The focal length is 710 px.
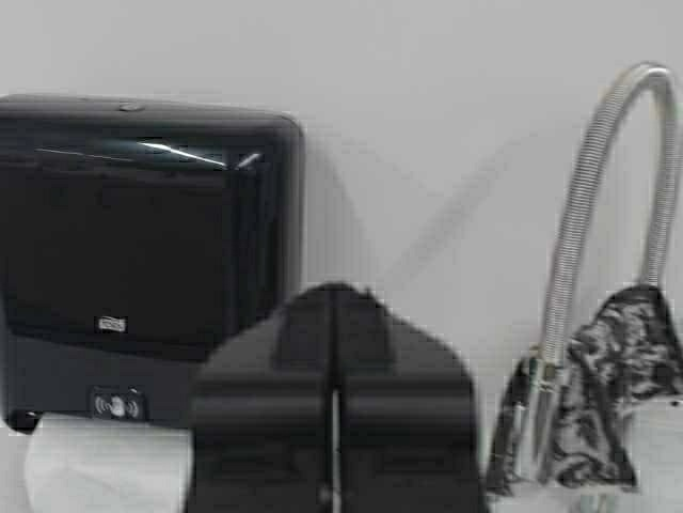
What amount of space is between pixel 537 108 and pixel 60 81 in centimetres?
51.1

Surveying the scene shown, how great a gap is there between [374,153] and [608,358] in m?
0.318

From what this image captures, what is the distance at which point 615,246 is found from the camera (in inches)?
29.97

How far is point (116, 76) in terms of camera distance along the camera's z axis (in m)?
0.759

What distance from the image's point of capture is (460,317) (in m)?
0.815

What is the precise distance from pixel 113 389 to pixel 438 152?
1.345 ft

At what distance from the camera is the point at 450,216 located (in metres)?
0.776

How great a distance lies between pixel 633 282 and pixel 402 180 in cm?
27.6

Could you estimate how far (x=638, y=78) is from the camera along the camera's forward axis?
0.531 metres

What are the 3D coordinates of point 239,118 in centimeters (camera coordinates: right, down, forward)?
(-9.7, -15.0, 66.2)

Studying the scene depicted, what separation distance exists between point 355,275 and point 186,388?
241mm

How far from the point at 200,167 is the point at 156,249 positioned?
0.085m

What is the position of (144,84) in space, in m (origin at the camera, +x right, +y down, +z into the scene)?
(-0.214, -0.208, 0.759)

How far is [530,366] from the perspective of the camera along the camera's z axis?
572 millimetres

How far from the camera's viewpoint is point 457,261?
0.792 meters

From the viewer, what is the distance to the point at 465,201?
0.768 meters

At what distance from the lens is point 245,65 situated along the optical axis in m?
0.743

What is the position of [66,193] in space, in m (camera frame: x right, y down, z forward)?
(-0.245, -0.074, 0.625)
